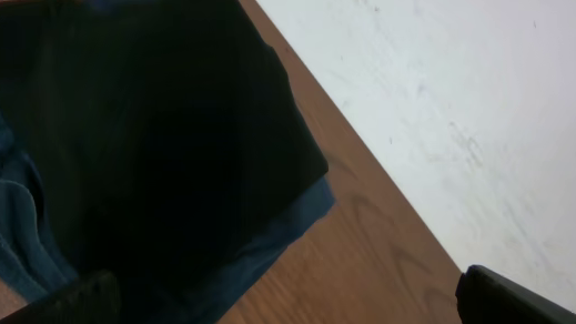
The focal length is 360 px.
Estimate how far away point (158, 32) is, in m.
0.253
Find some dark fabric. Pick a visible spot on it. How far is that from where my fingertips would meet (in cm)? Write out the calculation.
Where the fingertips would meet: pixel (285, 285), depth ≈ 9.5 cm
Dark fabric: pixel (138, 87), depth ≈ 24.5 cm
Ahead = object depth − fingertip depth = 24.5 − 9.5 = 15.0 cm
Right of the fingertips ≈ -10.2 cm
Down from the fingertips ≈ -8.2 cm
Distance = √(ahead² + right² + down²) = √(15.0² + (-10.2)² + (-8.2)²) = 19.9 cm
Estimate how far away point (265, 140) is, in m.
0.281
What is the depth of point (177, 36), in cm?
25.8
